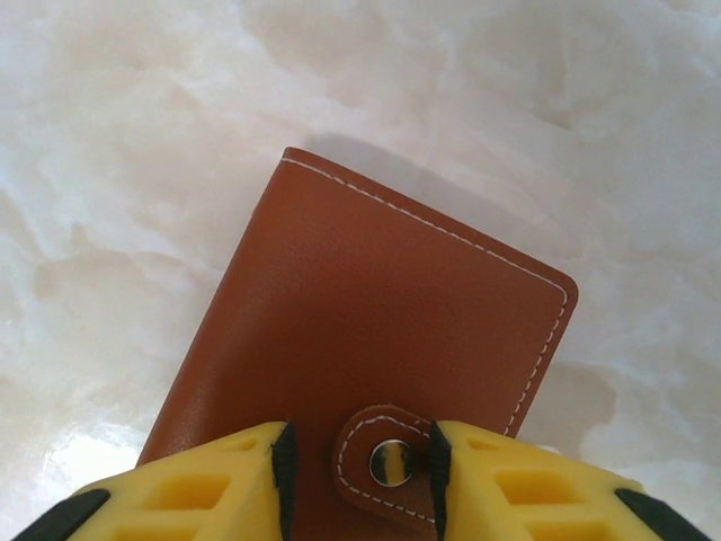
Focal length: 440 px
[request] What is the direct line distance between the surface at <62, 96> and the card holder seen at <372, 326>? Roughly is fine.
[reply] 4 inches
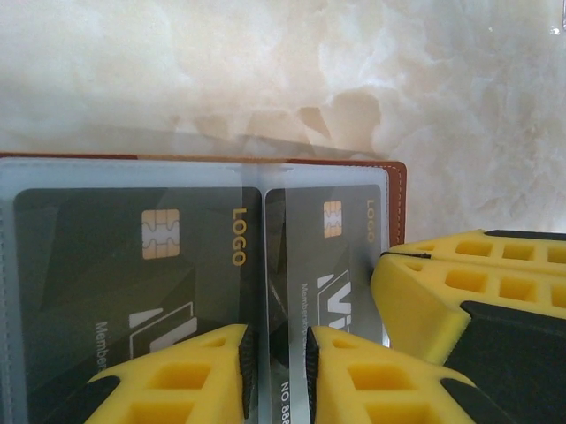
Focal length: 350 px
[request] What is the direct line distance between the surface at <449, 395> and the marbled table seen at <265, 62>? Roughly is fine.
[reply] 4 inches
